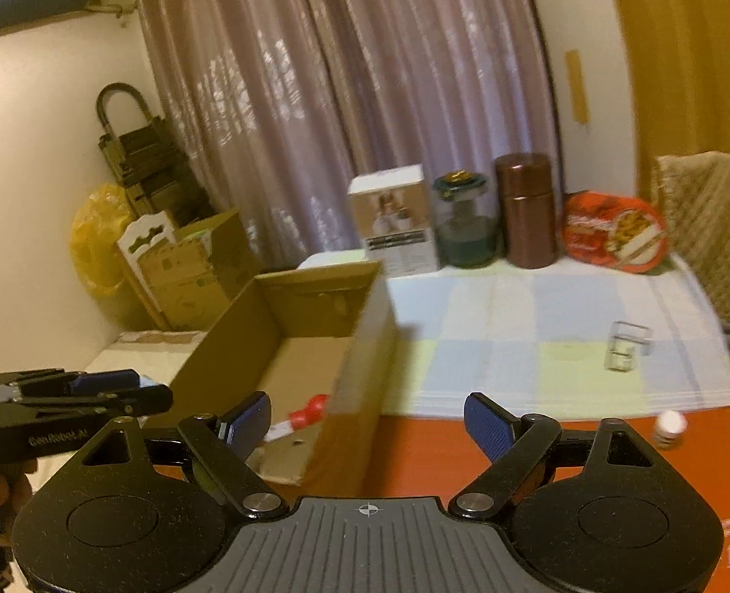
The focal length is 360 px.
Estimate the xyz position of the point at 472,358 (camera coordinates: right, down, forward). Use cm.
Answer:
(14.7, 8.4, 47.6)

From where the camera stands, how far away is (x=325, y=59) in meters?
1.296

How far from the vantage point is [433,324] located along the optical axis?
0.560 m

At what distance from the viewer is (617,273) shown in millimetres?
527

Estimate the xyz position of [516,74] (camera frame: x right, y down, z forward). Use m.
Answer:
(0.597, -0.894, 1.161)

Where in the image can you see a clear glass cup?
(629, 349)

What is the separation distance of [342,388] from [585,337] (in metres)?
0.352

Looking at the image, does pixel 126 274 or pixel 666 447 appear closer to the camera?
pixel 666 447

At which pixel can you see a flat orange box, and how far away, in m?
[620,437], 0.068 m

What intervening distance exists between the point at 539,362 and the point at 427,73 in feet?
4.179

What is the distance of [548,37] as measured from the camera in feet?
3.038

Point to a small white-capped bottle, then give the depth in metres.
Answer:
[669, 429], 0.255 metres

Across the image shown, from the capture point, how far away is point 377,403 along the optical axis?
1.392ft

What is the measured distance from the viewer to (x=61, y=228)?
1198mm

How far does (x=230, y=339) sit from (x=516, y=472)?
0.481 metres

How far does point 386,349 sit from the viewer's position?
47.4 cm

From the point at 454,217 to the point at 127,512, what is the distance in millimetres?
636

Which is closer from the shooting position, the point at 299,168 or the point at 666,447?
the point at 666,447

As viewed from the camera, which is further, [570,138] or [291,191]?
[291,191]

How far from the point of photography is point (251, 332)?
54.0 centimetres
